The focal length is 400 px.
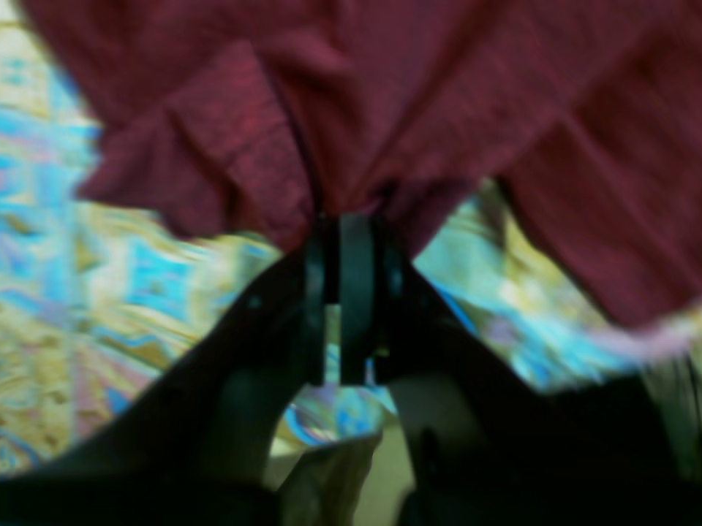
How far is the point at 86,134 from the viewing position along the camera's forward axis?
14.3cm

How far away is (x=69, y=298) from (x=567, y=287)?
195 millimetres

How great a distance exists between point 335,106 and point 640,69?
0.07m

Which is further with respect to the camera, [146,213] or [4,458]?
[4,458]

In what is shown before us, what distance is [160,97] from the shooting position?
12.7 centimetres

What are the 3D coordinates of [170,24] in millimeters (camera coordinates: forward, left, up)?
(121, 55, 73)

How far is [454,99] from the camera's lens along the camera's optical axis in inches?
4.01

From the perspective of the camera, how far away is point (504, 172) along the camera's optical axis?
4.05 inches

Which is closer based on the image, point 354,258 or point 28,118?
point 354,258

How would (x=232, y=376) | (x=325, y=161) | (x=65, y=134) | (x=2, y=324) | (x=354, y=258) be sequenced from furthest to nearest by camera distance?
(x=2, y=324) → (x=65, y=134) → (x=325, y=161) → (x=354, y=258) → (x=232, y=376)

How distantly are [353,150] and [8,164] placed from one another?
146 millimetres

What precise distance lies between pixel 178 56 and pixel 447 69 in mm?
83

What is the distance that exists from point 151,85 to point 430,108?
3.56 inches

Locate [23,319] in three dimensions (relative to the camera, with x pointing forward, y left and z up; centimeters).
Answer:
(18.7, 15.6, -2.7)

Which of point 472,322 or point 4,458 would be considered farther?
point 4,458

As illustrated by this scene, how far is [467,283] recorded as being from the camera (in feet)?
0.40

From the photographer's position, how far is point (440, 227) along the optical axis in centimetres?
11.6

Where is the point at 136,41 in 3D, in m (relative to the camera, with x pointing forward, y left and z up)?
(0.127, 0.069, 0.071)

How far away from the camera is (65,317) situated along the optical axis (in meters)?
0.18

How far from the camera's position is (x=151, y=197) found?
0.14 meters

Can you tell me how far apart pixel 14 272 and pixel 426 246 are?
0.604 feet

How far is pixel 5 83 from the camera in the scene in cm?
14.5

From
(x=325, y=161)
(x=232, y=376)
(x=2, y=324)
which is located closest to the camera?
(x=232, y=376)
